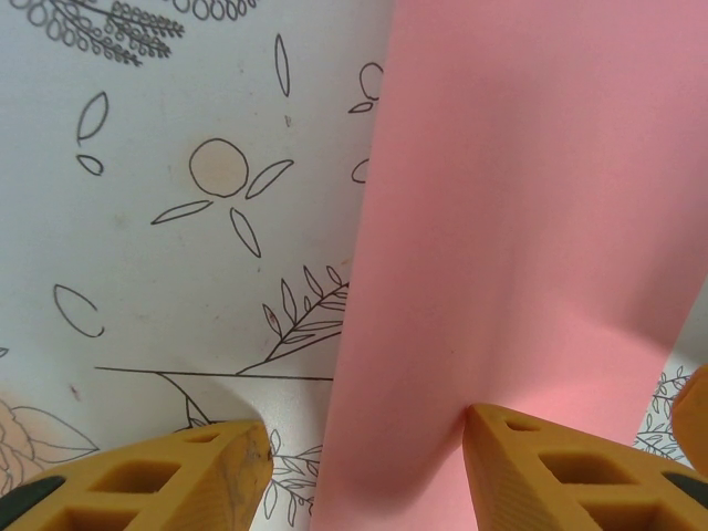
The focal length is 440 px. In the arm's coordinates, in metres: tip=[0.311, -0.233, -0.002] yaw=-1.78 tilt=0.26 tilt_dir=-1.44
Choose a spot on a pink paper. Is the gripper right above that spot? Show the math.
Pink paper: pixel (532, 251)
Where the gripper would land: (358, 427)
Error right in the image ≈ 0.035 m
Error up in the image ≈ 0.036 m
Image right, in the arm's axes = (cos(yaw), sin(yaw)) = (cos(-1.78), sin(-1.78)) = (-0.208, -0.978)
Image up, in the arm's axes = (-sin(yaw), cos(yaw)) = (0.978, -0.208)
Move = error right × image right + error up × image up = 0.035 × (-0.208, -0.978) + 0.036 × (0.978, -0.208) = (0.028, -0.042) m
Target = tip + move = (0.311, -0.233) + (0.028, -0.042) = (0.339, -0.275) m
Distance to move = √(0.028² + (-0.042)²) = 0.050 m
Lined up (within 0.02 m)? 0.050 ≥ 0.02, so no
